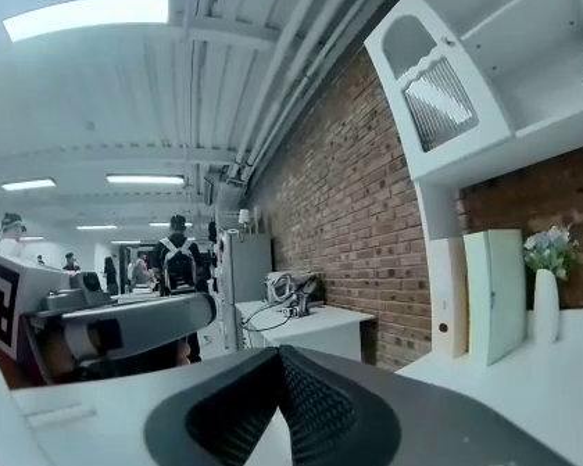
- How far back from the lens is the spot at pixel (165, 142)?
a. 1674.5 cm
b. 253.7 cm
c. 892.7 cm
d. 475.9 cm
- b. 253.7 cm
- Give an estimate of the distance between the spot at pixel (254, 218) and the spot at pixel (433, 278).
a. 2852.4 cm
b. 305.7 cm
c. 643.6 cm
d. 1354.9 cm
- b. 305.7 cm
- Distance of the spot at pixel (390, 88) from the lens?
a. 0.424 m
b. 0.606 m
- b. 0.606 m
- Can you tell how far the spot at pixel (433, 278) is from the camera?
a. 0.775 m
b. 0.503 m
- b. 0.503 m
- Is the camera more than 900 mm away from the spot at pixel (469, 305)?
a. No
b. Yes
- a. No
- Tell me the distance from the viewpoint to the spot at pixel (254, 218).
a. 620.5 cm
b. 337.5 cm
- b. 337.5 cm
